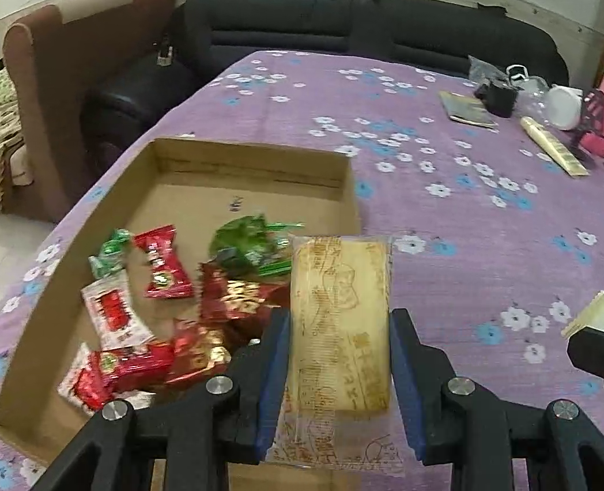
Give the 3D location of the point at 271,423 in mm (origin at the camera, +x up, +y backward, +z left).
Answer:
(-44, -80, 9)

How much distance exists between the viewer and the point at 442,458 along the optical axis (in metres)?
0.065

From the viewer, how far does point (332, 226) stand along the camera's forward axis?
303 mm

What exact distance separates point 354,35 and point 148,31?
0.951 m

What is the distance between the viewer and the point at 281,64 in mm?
607

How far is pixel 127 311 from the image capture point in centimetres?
21.2

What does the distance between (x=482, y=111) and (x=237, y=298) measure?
524 mm

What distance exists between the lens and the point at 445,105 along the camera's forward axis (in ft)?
1.684

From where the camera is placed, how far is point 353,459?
0.100 metres

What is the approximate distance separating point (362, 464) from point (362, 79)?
614 mm

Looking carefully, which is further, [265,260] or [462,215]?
[462,215]

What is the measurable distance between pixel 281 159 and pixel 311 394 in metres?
0.255

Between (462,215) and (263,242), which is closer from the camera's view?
(263,242)

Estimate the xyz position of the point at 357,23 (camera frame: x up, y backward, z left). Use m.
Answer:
(0.913, -1.242, -0.211)

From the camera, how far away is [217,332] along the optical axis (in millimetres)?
185

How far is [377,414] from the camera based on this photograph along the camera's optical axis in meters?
0.105

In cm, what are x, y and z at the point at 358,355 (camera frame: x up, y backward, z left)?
(-3.7, -11.5, -1.8)

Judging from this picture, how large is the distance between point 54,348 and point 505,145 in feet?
1.879

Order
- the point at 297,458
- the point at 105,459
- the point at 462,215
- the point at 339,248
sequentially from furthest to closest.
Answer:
the point at 462,215, the point at 339,248, the point at 297,458, the point at 105,459

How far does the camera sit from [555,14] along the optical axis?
1147 mm

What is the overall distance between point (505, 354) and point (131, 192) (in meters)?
0.340

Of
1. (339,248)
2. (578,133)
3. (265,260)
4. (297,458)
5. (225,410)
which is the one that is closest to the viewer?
(225,410)

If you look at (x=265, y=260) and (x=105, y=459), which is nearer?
(x=105, y=459)
